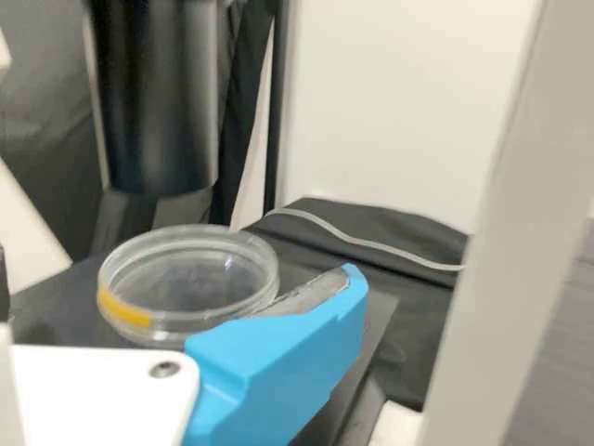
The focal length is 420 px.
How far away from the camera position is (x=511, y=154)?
0.354 feet

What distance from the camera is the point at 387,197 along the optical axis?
0.888 metres

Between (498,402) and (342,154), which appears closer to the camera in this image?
(498,402)

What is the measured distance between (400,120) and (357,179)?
153mm

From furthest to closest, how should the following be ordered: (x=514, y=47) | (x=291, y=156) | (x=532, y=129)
(x=291, y=156) > (x=514, y=47) > (x=532, y=129)

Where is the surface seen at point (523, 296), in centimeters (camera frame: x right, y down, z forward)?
(6.1, 2.0, 11.4)

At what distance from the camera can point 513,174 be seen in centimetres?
10.8

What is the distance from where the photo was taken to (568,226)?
10.4 centimetres

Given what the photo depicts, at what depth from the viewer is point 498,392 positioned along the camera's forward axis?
12.4 cm

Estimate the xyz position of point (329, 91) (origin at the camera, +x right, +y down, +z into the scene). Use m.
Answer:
(0.070, -0.275, 0.880)

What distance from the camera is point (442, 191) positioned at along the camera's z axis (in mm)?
830

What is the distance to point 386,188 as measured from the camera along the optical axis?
0.882 m

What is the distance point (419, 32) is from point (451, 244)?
0.391m

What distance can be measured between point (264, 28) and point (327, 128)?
0.854 ft

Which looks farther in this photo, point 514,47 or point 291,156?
point 291,156

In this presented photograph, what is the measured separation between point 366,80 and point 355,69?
0.031 metres

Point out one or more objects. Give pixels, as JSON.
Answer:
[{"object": "petri dish", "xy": [190, 311]}, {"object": "black cylinder", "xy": [153, 103]}]

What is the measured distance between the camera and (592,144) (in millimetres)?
96
